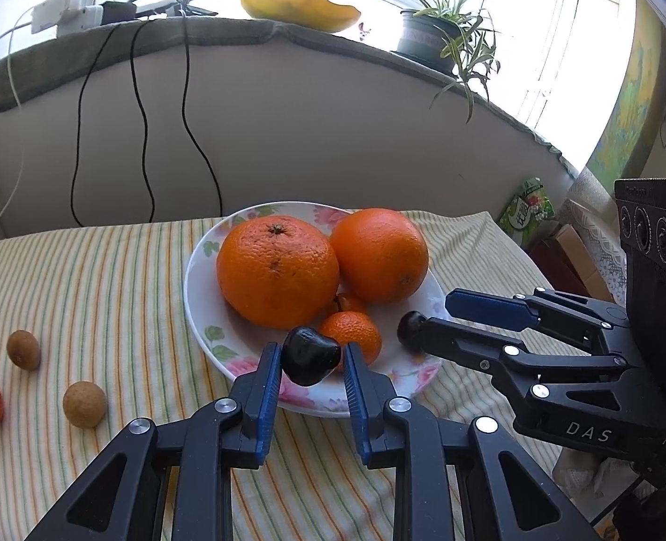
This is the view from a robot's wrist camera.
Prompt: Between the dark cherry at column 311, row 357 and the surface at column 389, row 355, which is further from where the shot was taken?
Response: the surface at column 389, row 355

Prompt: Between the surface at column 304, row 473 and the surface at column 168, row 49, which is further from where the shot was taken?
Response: the surface at column 168, row 49

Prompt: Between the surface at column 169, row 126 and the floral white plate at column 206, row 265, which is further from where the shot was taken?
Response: the surface at column 169, row 126

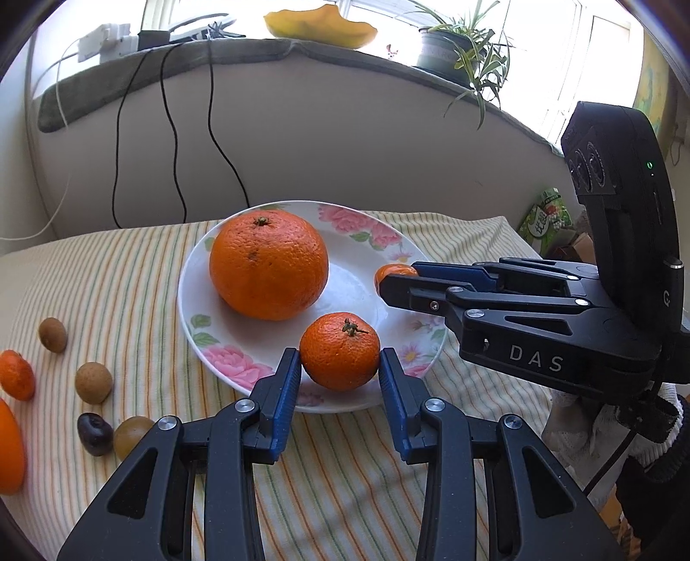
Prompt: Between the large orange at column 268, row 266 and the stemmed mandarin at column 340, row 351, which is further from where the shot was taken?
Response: the large orange

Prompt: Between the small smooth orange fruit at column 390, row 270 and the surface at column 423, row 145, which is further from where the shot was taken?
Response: the surface at column 423, row 145

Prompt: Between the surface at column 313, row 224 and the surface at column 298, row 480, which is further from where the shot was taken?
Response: the surface at column 313, row 224

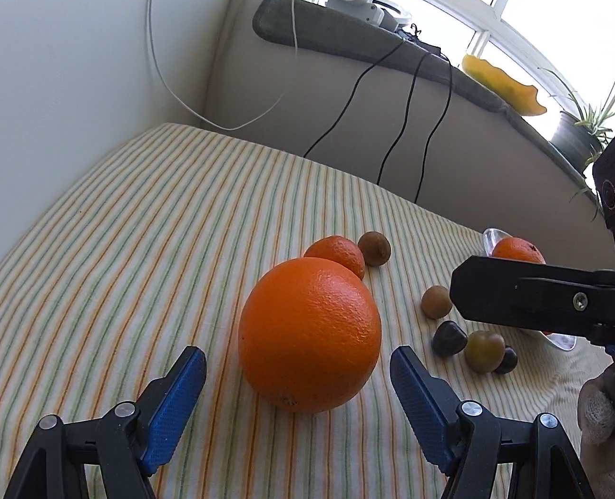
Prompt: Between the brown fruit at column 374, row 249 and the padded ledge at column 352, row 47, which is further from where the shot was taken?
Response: the padded ledge

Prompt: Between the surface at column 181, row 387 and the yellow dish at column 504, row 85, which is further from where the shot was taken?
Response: the yellow dish at column 504, row 85

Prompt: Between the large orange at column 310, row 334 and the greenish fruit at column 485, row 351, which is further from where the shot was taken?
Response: the greenish fruit

